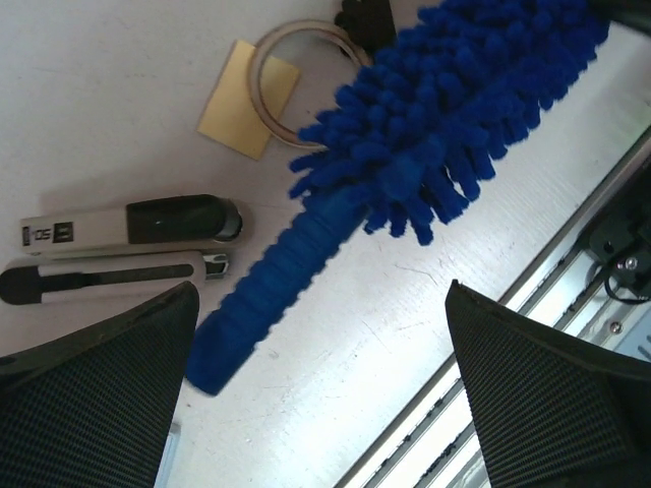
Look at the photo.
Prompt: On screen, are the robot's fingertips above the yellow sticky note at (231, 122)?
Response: No.

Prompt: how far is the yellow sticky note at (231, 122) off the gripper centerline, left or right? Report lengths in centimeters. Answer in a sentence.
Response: Compared with the fingertips, the yellow sticky note at (231, 122) sits off to the side by 6.8cm to the left.

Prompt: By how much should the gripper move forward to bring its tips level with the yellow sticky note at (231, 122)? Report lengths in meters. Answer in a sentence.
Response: The yellow sticky note at (231, 122) lies ahead of the gripper tips, along the gripper axis, by 0.179m.

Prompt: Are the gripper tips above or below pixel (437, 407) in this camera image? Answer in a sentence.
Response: The gripper tips appear above pixel (437, 407) in the camera image.

